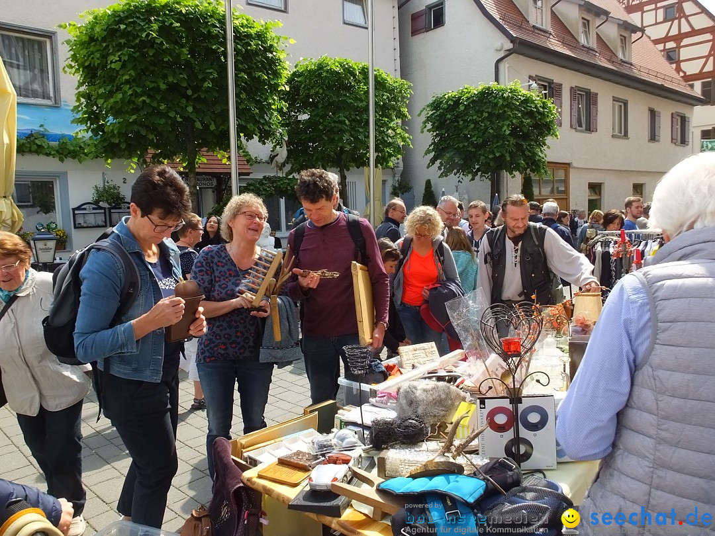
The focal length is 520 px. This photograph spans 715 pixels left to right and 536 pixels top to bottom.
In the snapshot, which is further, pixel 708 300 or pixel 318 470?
pixel 318 470

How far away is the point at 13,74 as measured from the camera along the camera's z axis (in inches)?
412

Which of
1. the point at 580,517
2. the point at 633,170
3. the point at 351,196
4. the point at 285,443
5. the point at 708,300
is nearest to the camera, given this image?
the point at 708,300

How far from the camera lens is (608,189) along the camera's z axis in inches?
822

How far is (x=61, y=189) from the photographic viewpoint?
11.0 metres

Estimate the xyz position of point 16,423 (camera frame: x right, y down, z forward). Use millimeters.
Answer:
(-3028, 1386, 4652)

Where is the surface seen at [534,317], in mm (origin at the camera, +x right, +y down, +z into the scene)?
(1001, 279, 2959)

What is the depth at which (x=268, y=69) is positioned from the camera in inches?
353

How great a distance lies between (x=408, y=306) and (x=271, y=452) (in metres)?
2.55

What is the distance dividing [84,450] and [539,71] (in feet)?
57.0

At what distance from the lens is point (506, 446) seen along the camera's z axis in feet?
6.77

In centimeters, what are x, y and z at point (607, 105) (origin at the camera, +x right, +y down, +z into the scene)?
(959, -623, 2008)

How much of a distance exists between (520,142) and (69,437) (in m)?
13.3

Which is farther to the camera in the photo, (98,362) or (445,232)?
(445,232)

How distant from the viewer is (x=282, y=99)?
11977 millimetres

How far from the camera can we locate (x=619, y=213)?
831 centimetres

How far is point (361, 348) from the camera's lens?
278 centimetres

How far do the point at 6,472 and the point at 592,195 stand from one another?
2078 cm

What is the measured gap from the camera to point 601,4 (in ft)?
74.3

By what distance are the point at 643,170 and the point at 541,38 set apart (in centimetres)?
904

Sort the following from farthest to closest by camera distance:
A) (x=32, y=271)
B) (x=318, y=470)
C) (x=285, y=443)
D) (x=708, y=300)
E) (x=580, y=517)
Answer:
(x=32, y=271), (x=285, y=443), (x=318, y=470), (x=580, y=517), (x=708, y=300)

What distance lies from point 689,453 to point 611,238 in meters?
6.18
